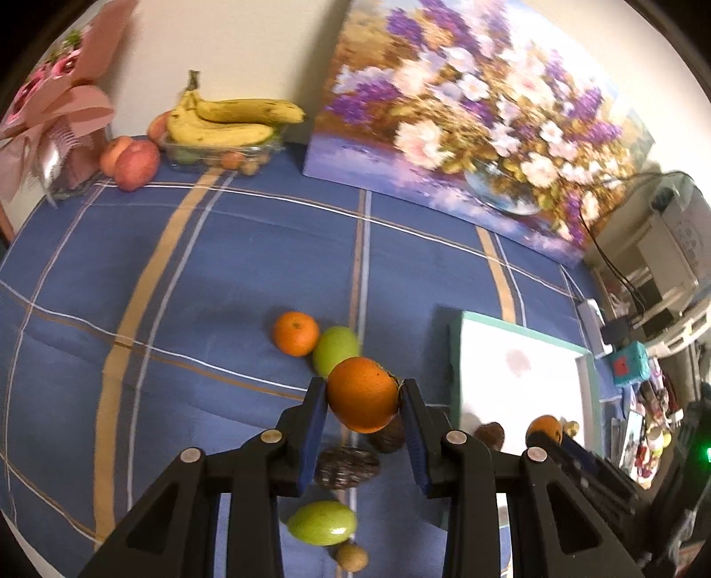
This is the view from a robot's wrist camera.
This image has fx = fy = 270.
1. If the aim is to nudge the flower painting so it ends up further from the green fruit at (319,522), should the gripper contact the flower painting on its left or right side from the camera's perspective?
Left.
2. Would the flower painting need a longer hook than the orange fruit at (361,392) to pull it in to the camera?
Yes.
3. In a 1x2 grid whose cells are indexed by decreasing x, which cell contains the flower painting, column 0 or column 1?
Column 0.
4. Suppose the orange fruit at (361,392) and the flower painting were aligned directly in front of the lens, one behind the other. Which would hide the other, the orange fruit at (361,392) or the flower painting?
The orange fruit.
